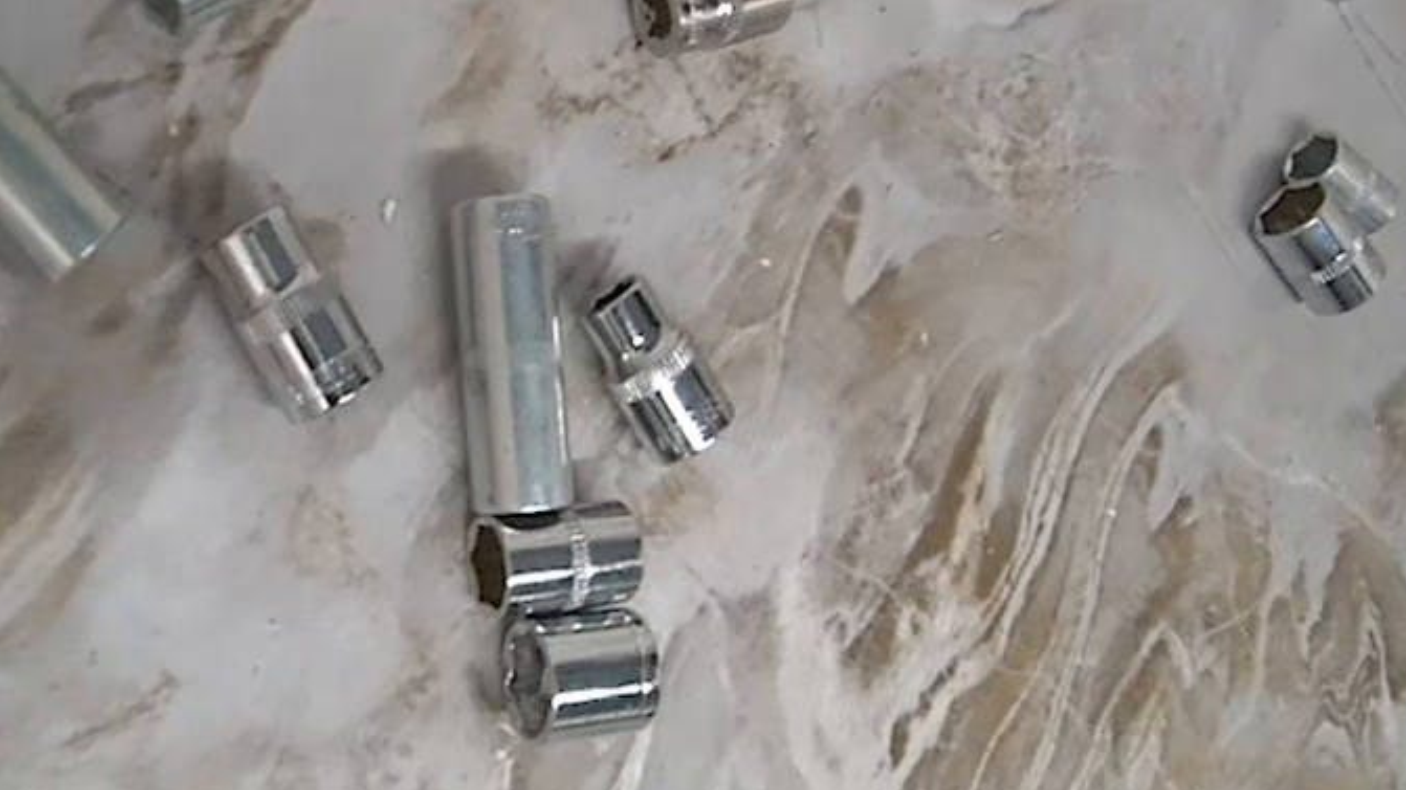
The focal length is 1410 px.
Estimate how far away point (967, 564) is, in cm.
28.2
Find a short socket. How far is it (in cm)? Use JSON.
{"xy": [583, 667], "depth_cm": 22.5}
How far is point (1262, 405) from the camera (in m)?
0.322
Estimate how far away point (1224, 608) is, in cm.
31.5
